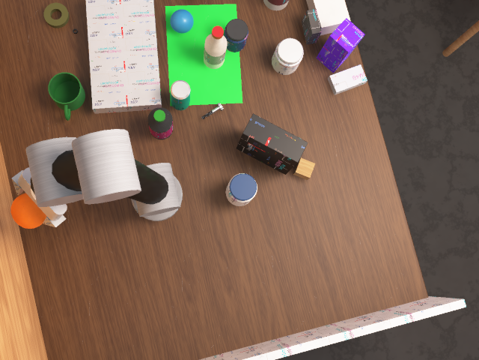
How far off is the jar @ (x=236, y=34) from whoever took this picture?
~1.94 m
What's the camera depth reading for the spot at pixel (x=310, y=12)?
~1.98 m
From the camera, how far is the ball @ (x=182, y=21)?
~1.97 m
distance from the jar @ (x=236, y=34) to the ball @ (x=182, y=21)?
~0.16 m
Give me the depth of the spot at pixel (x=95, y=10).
~1.96 m
